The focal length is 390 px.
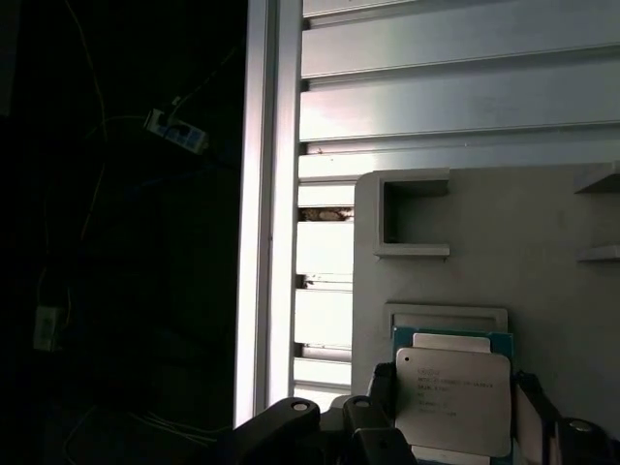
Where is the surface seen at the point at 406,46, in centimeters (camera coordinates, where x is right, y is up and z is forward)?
(5.3, 10.5, 20.7)

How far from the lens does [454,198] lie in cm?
18.9

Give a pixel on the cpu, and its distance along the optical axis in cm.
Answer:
[452, 401], 14.5 cm

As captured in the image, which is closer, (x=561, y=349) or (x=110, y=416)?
(x=561, y=349)

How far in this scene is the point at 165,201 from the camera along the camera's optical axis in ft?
3.620

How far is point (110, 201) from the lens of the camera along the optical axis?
1.174 metres

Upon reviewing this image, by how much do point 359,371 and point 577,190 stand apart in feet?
0.432

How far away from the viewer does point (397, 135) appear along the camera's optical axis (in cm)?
20.5

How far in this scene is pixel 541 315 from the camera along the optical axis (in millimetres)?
171

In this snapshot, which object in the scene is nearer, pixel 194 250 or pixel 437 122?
pixel 437 122

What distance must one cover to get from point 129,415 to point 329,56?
3.771 ft

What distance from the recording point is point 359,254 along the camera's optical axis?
20.2cm

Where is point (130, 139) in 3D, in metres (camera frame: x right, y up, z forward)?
(-0.546, 0.309, 1.170)

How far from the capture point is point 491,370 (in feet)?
0.471

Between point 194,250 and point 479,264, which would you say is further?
point 194,250

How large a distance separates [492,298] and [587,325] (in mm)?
39

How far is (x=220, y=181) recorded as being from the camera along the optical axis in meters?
1.044

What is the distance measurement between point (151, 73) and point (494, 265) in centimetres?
124.6
